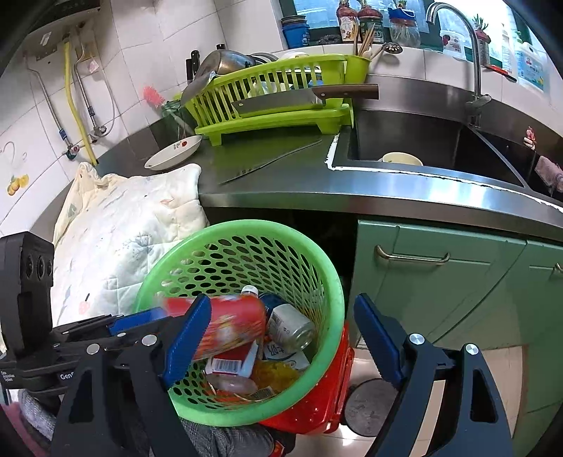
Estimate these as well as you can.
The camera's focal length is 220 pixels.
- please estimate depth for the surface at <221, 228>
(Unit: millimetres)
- 317 mm.
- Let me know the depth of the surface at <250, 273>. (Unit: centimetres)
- 37.8 cm.
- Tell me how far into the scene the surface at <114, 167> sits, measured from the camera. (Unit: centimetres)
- 62.9 cm.
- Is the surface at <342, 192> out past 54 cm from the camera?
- No.
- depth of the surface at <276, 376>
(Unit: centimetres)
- 26.9 cm.
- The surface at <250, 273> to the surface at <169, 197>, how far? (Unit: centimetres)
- 20.2 cm.
